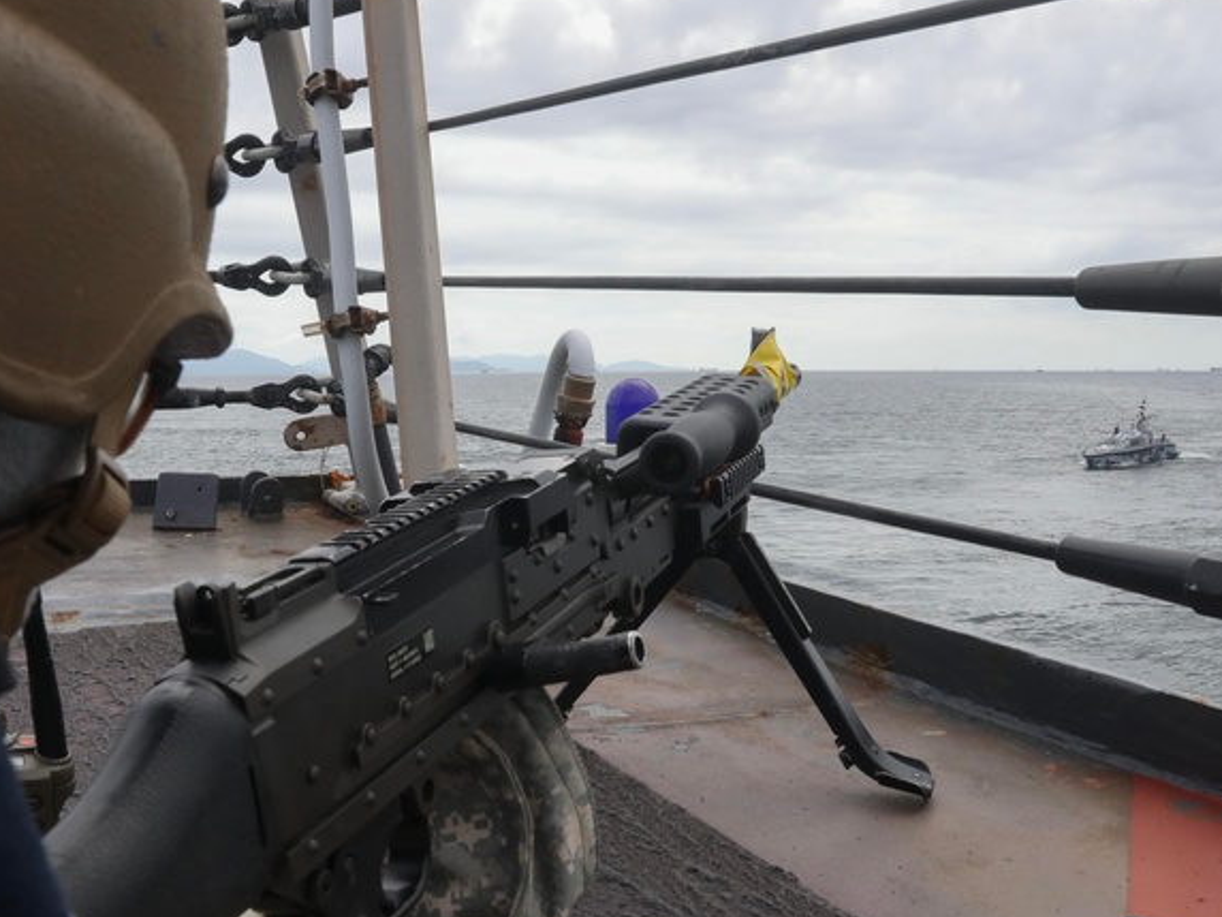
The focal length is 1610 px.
In this image, the depth of point <204, 708> is roughly eighty-three centimetres.
When the machine gun at pixel <413, 680> and the camouflage ammo pouch at pixel <503, 847> are compared by camera distance, the farther is the camouflage ammo pouch.
Relative to the camera, the bipod leg at pixel <817, 670> sits at a depth of one hundred fifty-seven centimetres.
The camouflage ammo pouch at pixel <503, 847> lies at a distance from the machine gun at pixel <413, 680> of about twenty-four centimetres.
